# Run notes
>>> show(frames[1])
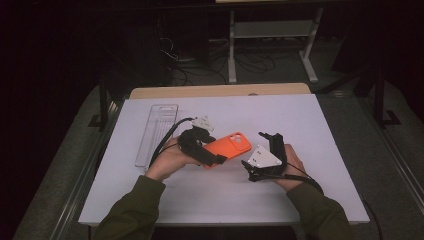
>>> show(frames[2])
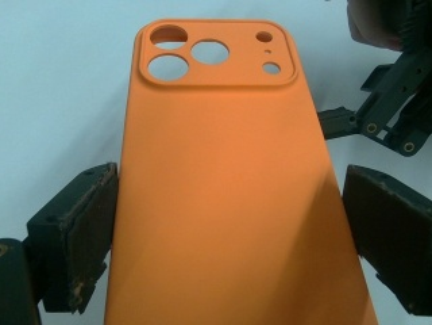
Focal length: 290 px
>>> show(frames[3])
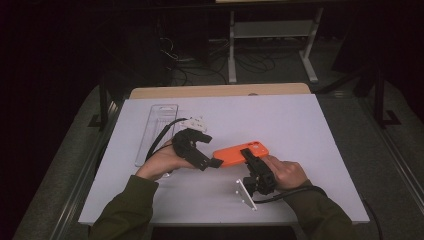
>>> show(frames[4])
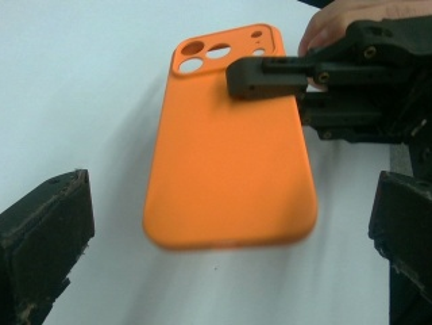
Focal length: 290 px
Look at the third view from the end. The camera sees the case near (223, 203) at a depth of 0.092 m.
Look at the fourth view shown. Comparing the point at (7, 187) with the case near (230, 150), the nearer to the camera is the case near (230, 150).
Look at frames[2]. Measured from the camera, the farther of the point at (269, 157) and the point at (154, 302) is the point at (269, 157).
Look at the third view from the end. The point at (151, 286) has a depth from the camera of 0.079 m.
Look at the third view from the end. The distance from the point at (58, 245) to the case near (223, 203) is 0.047 m.
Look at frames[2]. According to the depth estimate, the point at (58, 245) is 0.062 m from the camera.
